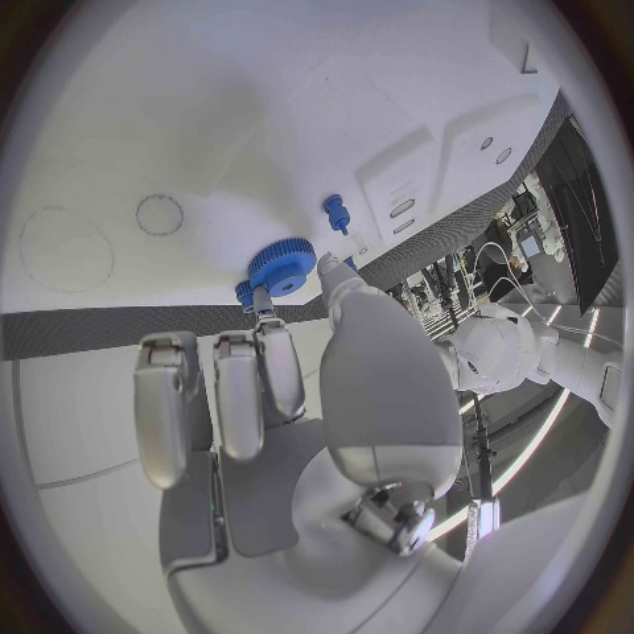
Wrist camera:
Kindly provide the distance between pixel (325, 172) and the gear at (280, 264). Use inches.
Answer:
Roughly 2.7 in.
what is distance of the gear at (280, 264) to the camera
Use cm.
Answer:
Depth: 13.8 cm.
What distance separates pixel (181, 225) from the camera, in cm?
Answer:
Roughly 7.4 cm.
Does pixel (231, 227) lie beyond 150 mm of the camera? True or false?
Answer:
False.
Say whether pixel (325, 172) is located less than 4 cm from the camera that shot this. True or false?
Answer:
False.
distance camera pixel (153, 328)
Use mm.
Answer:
Somewhere near 158 mm.
